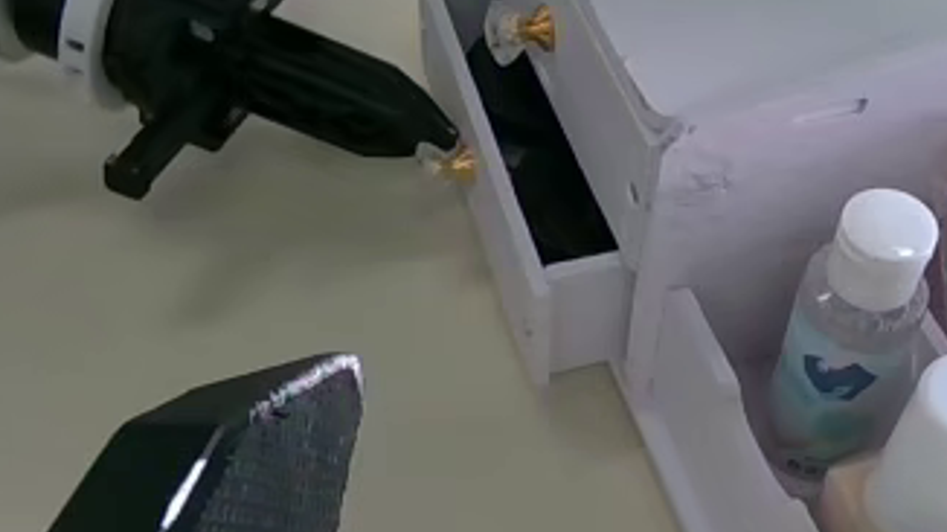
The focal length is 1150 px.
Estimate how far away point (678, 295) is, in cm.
32.3
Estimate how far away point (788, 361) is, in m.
0.321
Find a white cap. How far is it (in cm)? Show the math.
Position in the image: (884, 236)
Endpoints: (863, 309), (901, 193)
Size in the image = sqrt((901 - 863)^2 + (309 - 193)^2) = 122 px
Actual size ≈ 3.1 cm
Distance from the camera = focal length * actual size / size in the image = 1150 * 3.1 / 122 = 29.2 cm
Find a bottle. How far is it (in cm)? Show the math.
Position in the image: (846, 367)
Endpoints: (790, 318), (913, 352)
Size in the image = sqrt((913 - 790)^2 + (352 - 318)^2) = 128 px
Actual size ≈ 3.4 cm
Distance from the camera = focal length * actual size / size in the image = 1150 * 3.4 / 128 = 30.5 cm
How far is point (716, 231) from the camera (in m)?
0.317
